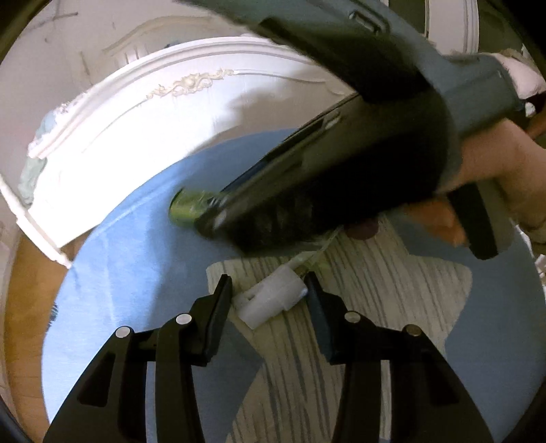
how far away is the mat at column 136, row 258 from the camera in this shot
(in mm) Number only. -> 134
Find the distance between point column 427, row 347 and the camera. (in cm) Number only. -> 5.1
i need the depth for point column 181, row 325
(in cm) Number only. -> 6.9
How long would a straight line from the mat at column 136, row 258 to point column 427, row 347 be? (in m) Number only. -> 0.179
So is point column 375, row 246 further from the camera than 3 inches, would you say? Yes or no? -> Yes.
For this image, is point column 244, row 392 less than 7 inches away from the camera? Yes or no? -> Yes.
